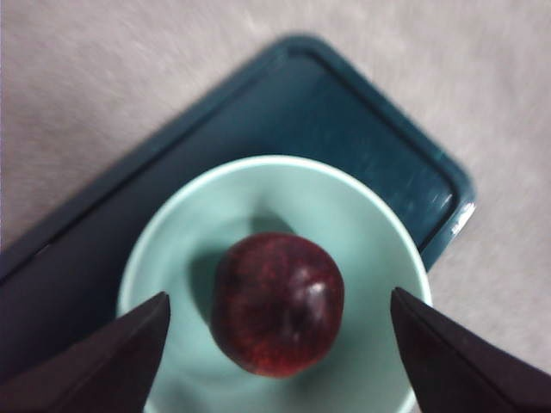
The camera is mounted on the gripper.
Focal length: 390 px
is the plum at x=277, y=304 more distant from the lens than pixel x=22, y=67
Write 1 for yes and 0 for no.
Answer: 0
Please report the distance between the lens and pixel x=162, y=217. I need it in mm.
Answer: Maybe 156 millimeters.
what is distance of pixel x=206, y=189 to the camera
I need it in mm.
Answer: Pixel x=206, y=189 sits about 170 millimeters away.
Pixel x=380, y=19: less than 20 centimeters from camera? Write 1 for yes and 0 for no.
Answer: 0
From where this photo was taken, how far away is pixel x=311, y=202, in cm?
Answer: Pixel x=311, y=202 sits about 19.2 centimeters away.
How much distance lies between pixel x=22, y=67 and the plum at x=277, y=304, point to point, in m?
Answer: I'd say 0.198 meters.
